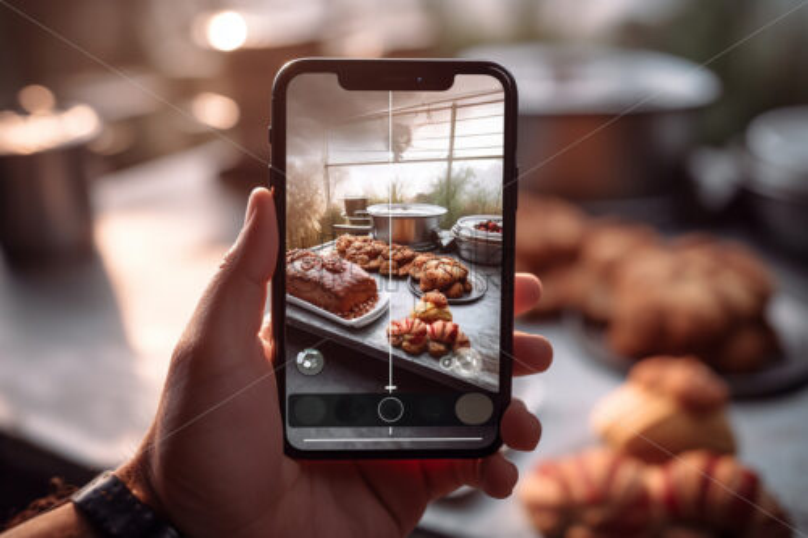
> Let me know whether the croissant near <716, 496> is farther from the camera than 1000 mm. True or false?
false
> What distance separates pixel <589, 173> from the camera? Tell me briefly.
Roughly 1122 mm from the viewpoint.
> What is the distance between the camera and the pot lid near <600, 79>? Answer in a sentence.
The depth is 1171 mm.
> Ranking the baked loaf of bread near <694, 304> and the blurred pot near <605, 118> by distance from the camera, which comes out farther? Answer in a sentence.
The blurred pot is the more distant one.
> What's the camera depth reading for pixel <15, 249>? Answer in a sentence.
I'd estimate 1120 mm.
> Tell me which of pixel <243, 364> and pixel <155, 223> sits nearer to the lens. Tell me briefly.
Closer: pixel <243, 364>
> How far are the pot lid near <600, 79> and the blurred pot near <605, 118> from each other? Tell me briefly.
About 131 mm apart.
